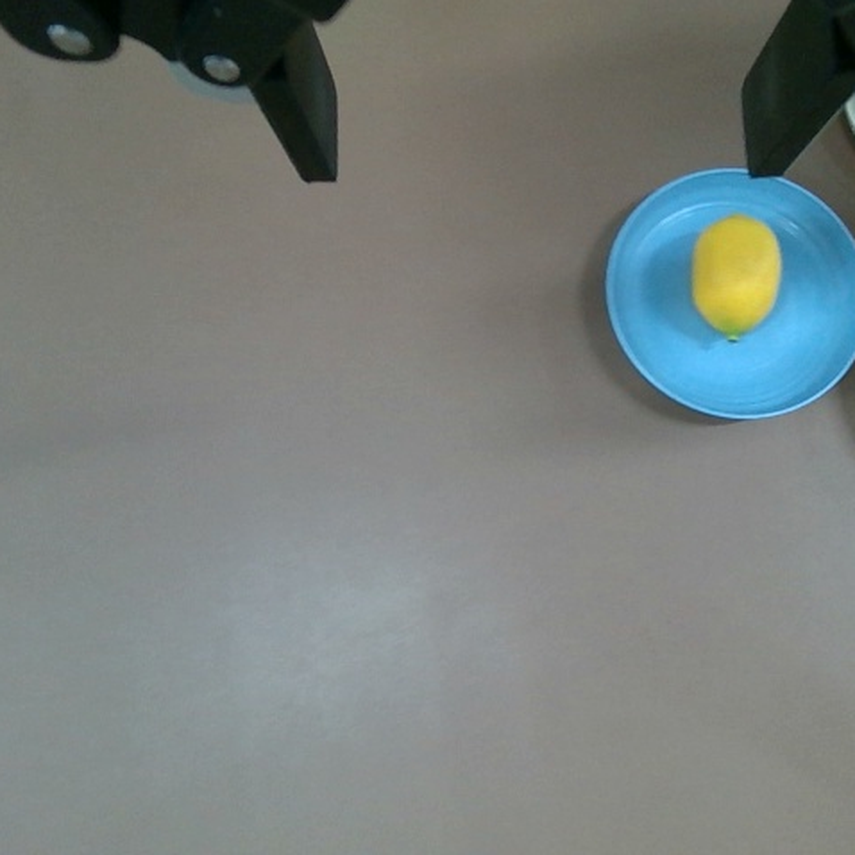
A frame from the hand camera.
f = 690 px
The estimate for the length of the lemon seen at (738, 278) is 8.9 cm.
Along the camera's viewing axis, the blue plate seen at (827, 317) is 52.5 cm out.
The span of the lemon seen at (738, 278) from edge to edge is 6.1 cm.
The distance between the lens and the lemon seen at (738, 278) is 48.2 cm.
